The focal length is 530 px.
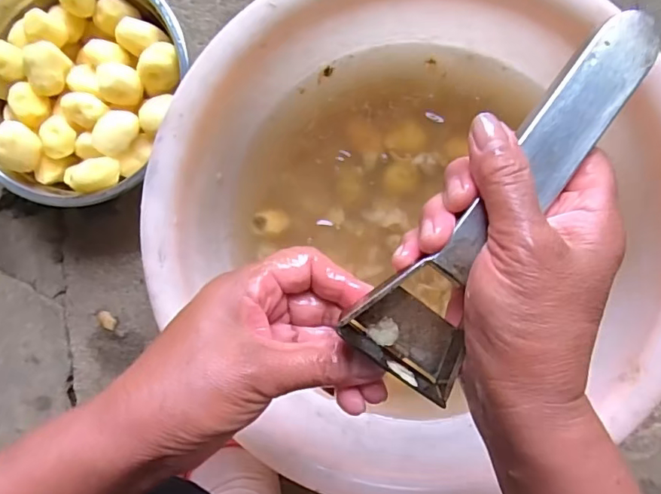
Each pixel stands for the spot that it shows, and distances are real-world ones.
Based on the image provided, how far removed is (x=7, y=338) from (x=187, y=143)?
0.301 meters

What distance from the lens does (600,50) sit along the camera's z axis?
0.237 meters

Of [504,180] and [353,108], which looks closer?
[504,180]

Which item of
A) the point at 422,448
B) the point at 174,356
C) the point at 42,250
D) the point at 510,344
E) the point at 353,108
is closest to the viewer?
the point at 510,344

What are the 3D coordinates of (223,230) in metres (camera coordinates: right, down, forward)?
(-0.085, -0.013, 0.421)

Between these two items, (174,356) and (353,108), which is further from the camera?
(353,108)

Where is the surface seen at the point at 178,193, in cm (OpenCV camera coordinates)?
(-10.5, -3.7, 36.6)

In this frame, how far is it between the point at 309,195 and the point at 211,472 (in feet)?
0.784

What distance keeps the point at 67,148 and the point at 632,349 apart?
1.478ft

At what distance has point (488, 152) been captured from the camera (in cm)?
22.4

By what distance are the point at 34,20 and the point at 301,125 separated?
0.228 metres

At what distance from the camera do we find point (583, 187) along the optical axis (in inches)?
9.31

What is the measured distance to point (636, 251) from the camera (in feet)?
1.189

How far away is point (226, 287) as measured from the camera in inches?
9.76

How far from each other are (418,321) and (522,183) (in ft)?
0.254

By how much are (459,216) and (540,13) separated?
0.631 feet

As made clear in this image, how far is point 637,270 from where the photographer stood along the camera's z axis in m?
0.361

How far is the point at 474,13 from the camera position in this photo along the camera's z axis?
0.367 m

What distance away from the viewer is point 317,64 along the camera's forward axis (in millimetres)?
415

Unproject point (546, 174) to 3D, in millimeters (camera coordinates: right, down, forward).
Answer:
(97, -33, 235)

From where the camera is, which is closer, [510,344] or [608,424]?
[510,344]

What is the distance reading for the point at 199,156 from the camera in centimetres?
37.8

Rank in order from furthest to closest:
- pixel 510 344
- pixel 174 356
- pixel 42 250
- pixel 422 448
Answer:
pixel 42 250, pixel 422 448, pixel 174 356, pixel 510 344
